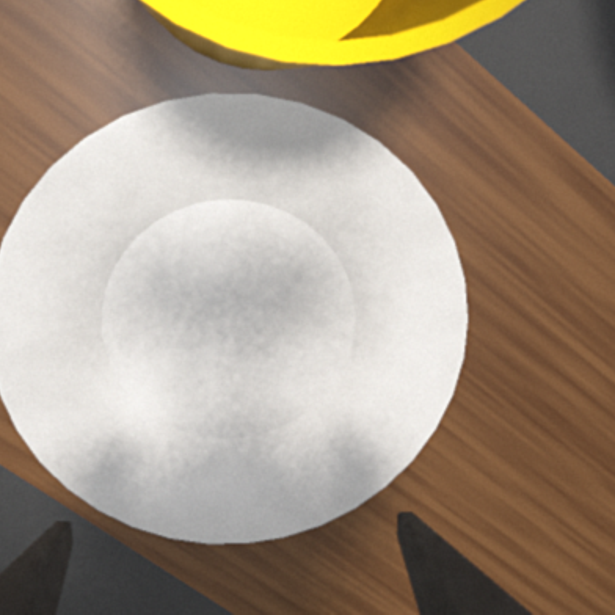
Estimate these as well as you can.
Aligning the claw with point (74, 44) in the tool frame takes 0.05 m to the left and 0.09 m up.
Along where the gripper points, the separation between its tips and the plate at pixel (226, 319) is 0.10 m.
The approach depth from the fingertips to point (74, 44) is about 0.10 m.
